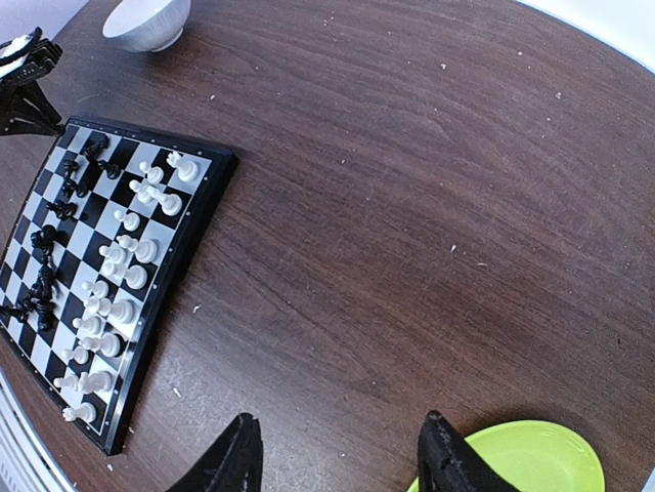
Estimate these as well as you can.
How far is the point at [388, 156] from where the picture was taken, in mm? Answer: I'd estimate 261 mm.
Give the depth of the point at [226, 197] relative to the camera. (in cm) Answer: Depth: 27.5 cm.
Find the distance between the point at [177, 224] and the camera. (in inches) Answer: Looks like 10.1 in.
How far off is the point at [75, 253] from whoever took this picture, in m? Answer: About 0.270 m from the camera.
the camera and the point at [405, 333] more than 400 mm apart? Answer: nope
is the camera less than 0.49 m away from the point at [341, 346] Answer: yep
